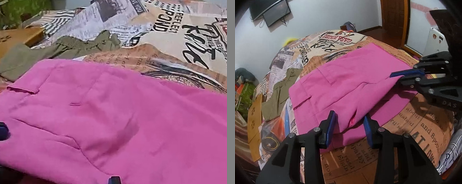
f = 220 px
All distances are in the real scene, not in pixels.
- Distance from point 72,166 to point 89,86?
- 4.4 inches
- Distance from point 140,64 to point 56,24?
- 30.5 inches
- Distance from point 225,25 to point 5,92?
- 21.8 inches
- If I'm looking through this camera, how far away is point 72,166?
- 5.3 inches
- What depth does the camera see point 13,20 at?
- 56.2 inches
